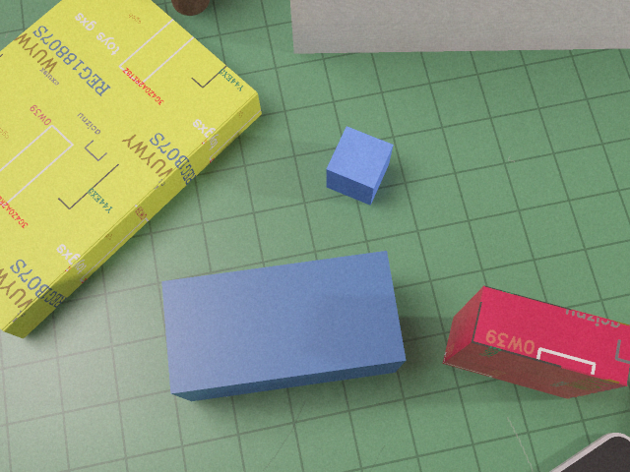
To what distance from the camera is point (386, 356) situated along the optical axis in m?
0.36

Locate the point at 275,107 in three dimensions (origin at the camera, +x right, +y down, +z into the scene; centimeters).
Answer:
(-2.5, -8.2, 45.9)

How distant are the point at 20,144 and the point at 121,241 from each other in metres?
0.08

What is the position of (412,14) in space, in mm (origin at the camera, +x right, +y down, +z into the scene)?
(58, -132, 429)

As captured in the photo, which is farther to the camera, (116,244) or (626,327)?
(116,244)

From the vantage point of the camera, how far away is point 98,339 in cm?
41.8

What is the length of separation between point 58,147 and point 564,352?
300mm

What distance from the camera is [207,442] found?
0.40m

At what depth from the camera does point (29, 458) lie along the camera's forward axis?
39.9 cm

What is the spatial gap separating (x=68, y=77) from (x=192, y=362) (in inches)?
7.80

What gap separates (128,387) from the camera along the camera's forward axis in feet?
1.34

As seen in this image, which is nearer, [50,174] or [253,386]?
[253,386]

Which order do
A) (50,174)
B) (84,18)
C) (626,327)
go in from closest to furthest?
(626,327), (50,174), (84,18)

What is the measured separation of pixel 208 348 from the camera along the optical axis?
1.176ft

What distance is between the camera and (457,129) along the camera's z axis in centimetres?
45.4

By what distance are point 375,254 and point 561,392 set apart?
129 mm

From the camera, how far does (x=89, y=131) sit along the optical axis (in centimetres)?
42.5

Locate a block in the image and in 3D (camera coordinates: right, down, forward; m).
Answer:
(358, 165), at (0.025, -0.041, 0.415)
